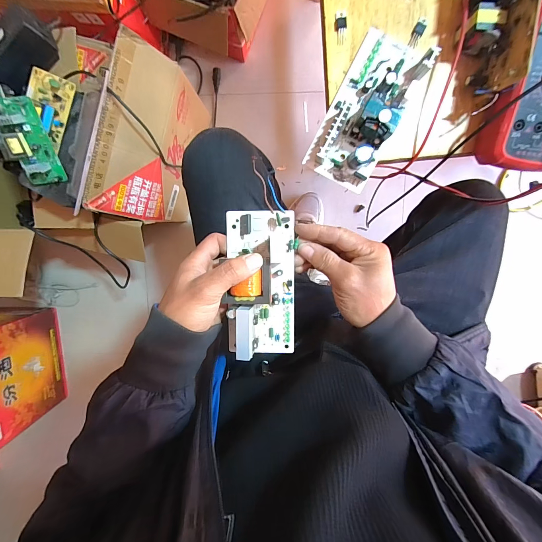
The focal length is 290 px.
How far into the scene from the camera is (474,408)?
270 millimetres

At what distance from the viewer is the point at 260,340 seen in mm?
336

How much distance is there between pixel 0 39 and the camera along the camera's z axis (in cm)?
48.7

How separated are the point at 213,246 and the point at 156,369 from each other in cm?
13.8

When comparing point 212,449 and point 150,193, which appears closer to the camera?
point 212,449

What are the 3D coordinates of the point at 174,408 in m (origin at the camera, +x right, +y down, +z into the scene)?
(-0.092, 0.131, 0.273)

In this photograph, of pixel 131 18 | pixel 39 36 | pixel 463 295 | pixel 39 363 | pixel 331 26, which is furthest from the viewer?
pixel 39 363

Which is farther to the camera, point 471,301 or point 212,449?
point 471,301

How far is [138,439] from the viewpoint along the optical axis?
10.04 inches

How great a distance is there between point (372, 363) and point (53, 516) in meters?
0.326

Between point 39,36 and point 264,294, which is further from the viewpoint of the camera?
point 39,36

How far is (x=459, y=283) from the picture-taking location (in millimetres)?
443

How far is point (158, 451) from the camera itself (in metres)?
0.253

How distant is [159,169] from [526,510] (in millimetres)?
681

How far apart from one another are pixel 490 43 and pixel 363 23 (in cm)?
11.9

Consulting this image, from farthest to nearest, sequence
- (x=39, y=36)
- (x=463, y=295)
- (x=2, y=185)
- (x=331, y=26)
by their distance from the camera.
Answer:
(x=2, y=185) > (x=39, y=36) > (x=463, y=295) > (x=331, y=26)

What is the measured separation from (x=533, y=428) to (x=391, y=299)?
0.177 meters

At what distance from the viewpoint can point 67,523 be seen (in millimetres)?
233

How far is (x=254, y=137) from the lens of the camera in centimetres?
84.0

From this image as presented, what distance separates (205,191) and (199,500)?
0.325 meters

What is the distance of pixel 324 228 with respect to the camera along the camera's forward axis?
30.7cm

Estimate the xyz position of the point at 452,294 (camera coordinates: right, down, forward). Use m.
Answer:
(0.277, 0.036, 0.437)

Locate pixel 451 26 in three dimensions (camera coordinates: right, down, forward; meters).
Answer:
(0.181, -0.246, 0.288)
